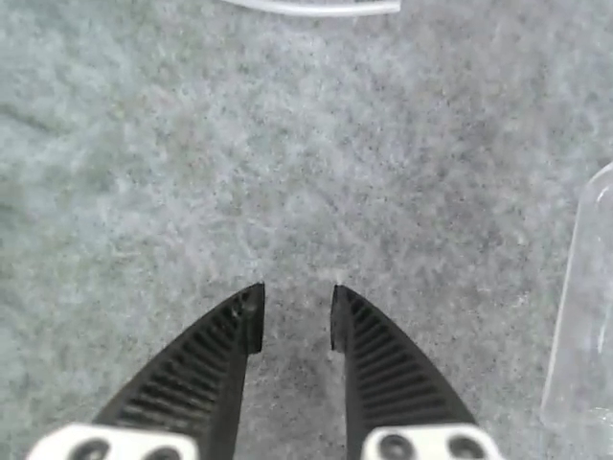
Give me the depth of the point at (564, 396). Use mm.

159 millimeters

The point at (516, 274) is further than the point at (408, 402) by how much in mm?

71 millimeters

how far away is the point at (157, 311) from the camera in this shot
Use mm.

131 millimeters

What distance is the point at (566, 312) from the camera at in mm?

161 millimeters

Can you see whether the point at (570, 325) or the point at (44, 126) is farther from the camera?

The point at (570, 325)

Give me the direct distance from the point at (564, 396) to the point at (157, 311). Use mm.

147 millimeters

